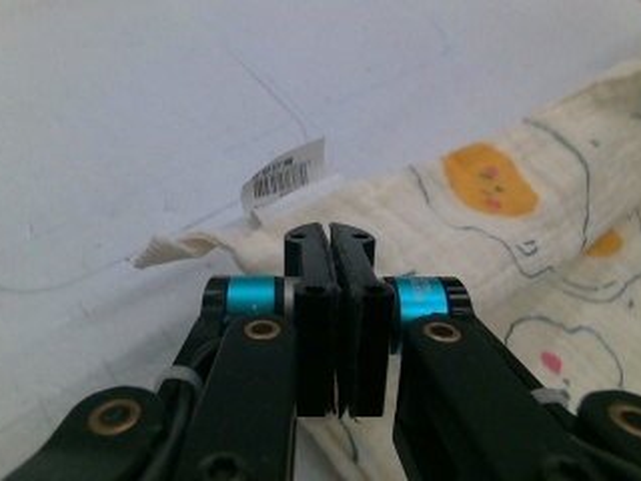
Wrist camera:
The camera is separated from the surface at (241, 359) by 0.064 metres.
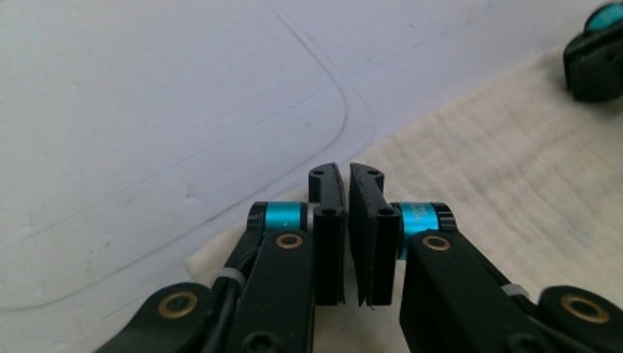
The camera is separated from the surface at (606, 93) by 0.147 metres.
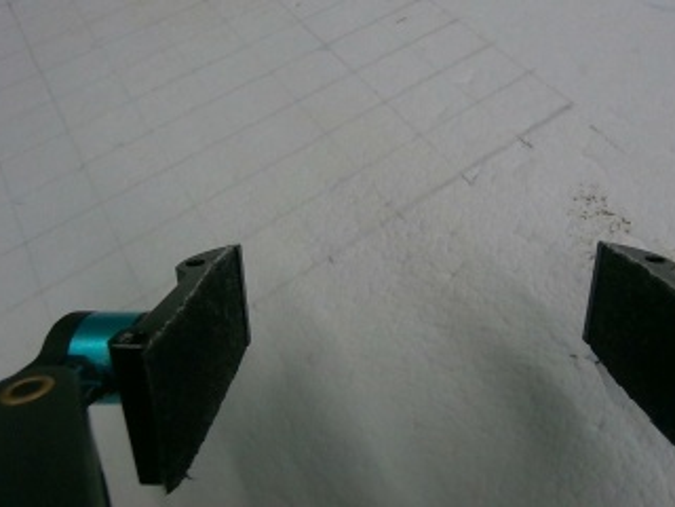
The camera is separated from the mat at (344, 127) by 0.151 metres.
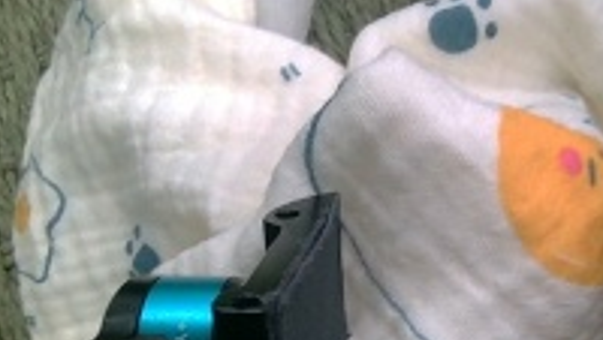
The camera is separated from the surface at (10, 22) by 0.197 metres.
